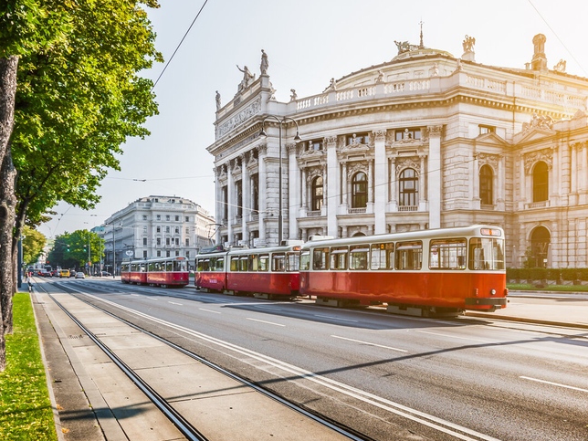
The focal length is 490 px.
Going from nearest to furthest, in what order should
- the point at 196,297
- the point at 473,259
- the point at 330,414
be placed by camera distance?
the point at 330,414 → the point at 473,259 → the point at 196,297

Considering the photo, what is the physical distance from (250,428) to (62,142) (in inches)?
485

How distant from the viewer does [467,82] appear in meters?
44.0

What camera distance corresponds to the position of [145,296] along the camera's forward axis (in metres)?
32.8

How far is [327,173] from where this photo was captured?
4874 cm

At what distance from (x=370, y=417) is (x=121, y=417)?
3.36m

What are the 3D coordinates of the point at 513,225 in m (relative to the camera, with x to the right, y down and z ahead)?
(19.62, 0.41, 44.98)

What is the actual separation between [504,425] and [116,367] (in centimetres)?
726

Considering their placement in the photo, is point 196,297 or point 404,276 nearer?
point 404,276

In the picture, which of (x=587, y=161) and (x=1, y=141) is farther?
(x=587, y=161)

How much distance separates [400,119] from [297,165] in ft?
37.7

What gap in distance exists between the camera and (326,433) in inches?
237

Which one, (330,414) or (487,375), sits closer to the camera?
(330,414)

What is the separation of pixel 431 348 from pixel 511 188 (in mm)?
37835

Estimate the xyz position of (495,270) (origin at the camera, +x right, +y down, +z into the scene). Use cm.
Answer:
(691, 173, 1725)

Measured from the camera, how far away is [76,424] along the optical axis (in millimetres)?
6324

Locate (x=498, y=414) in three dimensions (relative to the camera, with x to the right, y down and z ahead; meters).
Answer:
(2.72, 2.58, 6.65)

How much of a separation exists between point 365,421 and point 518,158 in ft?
144

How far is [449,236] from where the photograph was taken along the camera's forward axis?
17921 mm

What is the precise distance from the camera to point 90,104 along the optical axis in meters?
12.6

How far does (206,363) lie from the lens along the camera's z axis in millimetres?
10036

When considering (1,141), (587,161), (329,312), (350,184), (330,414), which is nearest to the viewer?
(330,414)

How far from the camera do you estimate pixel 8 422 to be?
19.1ft
